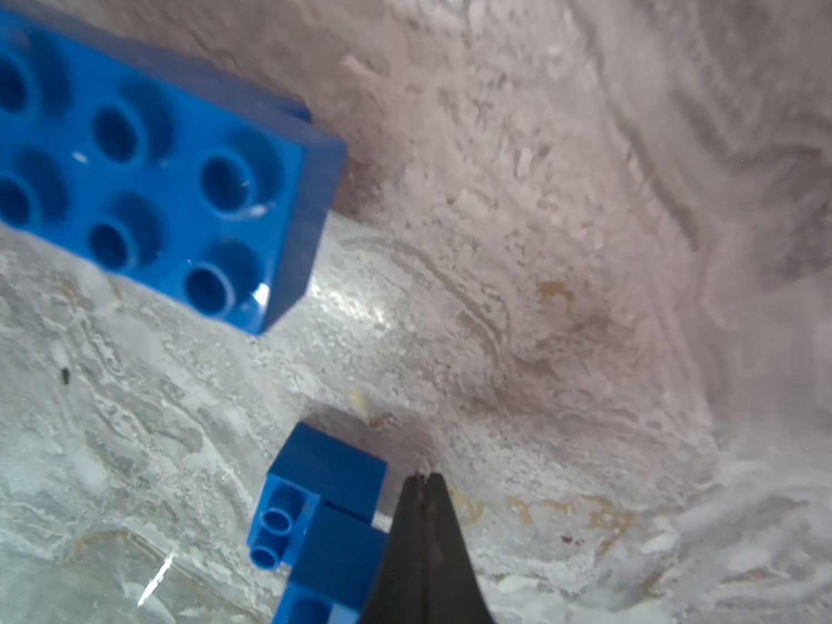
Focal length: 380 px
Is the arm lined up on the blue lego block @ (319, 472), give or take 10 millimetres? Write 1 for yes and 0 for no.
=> 0
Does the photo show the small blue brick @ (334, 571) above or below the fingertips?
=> below
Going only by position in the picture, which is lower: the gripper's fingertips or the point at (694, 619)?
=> the point at (694, 619)
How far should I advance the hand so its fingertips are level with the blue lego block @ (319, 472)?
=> 12 millimetres
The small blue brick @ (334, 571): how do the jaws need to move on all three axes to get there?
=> left by 21 millimetres, then down by 12 millimetres, then back by 10 millimetres
